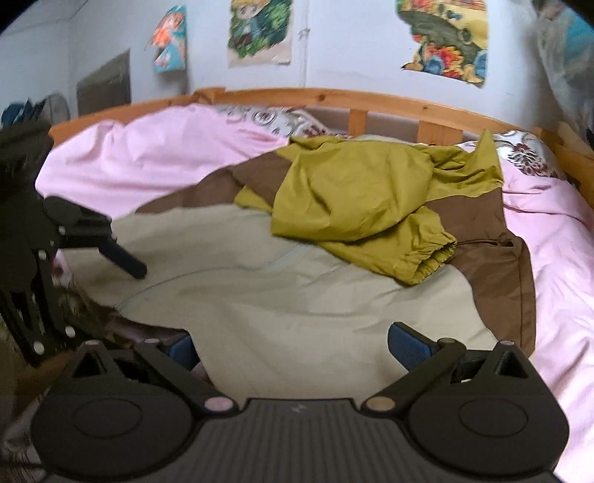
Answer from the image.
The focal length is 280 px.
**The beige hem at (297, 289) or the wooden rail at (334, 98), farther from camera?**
The wooden rail

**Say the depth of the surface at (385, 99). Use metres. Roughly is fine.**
~0.59m

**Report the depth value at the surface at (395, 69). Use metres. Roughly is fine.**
~0.58m

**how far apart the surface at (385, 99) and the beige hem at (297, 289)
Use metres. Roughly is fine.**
~0.58m

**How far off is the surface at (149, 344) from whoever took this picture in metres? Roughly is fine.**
~0.08m

